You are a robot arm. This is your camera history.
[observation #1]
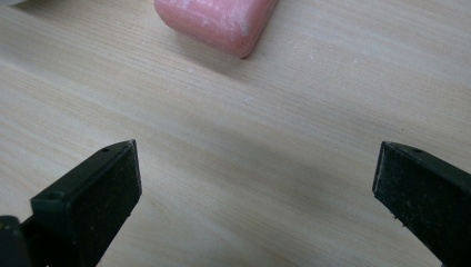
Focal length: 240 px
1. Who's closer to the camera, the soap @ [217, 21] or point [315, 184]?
The soap @ [217, 21] is closer.
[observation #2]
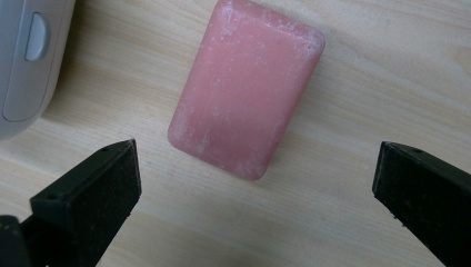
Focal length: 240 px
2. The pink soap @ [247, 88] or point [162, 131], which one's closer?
That would be the pink soap @ [247, 88].
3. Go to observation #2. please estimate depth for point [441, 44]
Around 12.3 cm.
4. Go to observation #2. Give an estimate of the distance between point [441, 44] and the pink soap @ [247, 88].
Somewhere around 10.4 cm.
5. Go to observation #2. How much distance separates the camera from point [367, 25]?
The depth is 12.6 cm.
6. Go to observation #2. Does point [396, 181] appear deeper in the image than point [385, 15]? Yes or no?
no
